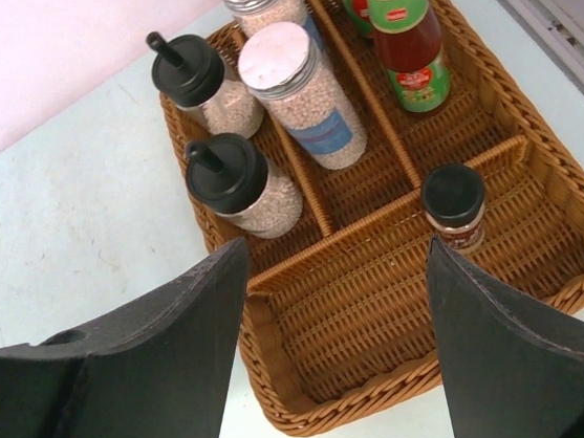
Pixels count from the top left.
Compared with the jaws, the black cap located at 226,174 is off to the left.
The gap from the gripper tips to the brown wicker tray located at 338,341 is around 262 mm.
Only counting the approach direction, the black cap located at 226,174 is forward of the fingertip plane by 154 mm.
